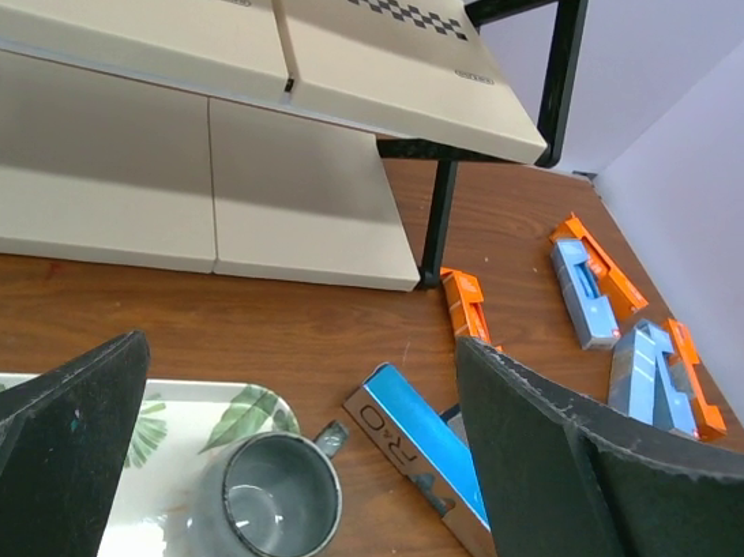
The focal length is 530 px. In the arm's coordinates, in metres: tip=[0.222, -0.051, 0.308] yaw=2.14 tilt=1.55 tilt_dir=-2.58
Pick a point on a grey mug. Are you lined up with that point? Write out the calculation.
Grey mug: pixel (263, 518)
Where the gripper would land, going straight down: (149, 556)
Gap right in the picture ≈ 0.076 m
Gap up in the picture ≈ 0.030 m
Picture right, in the arm's axes = (cos(yaw), sin(yaw)) = (cos(2.14), sin(2.14)) = (-0.539, 0.842)
Picture up, in the arm's axes = (-sin(yaw), cos(yaw)) = (-0.842, -0.539)
Move = gap right * picture right + gap up * picture up = 0.076 * (-0.539, 0.842) + 0.030 * (-0.842, -0.539) = (-0.066, 0.048) m
New position = tip + move = (0.222, -0.051) + (-0.066, 0.048) = (0.156, -0.003) m
Length of the move = sqrt((-0.066)^2 + 0.048^2) = 0.082 m
Lined up (within 0.02 m)? 0.082 >= 0.02, so no
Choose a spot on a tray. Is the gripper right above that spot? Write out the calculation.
Tray: pixel (188, 420)
Where the gripper would land, going straight down: (149, 556)
Gap right in the picture ≈ 0.010 m
Gap up in the picture ≈ 0.098 m
Picture right, in the arm's axes = (cos(yaw), sin(yaw)) = (cos(2.14), sin(2.14)) = (-0.539, 0.842)
Picture up, in the arm's axes = (-sin(yaw), cos(yaw)) = (-0.842, -0.539)
Move = gap right * picture right + gap up * picture up = 0.010 * (-0.539, 0.842) + 0.098 * (-0.842, -0.539) = (-0.088, -0.044) m
New position = tip + move = (0.222, -0.051) + (-0.088, -0.044) = (0.134, -0.095) m
Length of the move = sqrt((-0.088)^2 + (-0.044)^2) = 0.098 m
Lined up (within 0.02 m)? 0.098 >= 0.02, so no
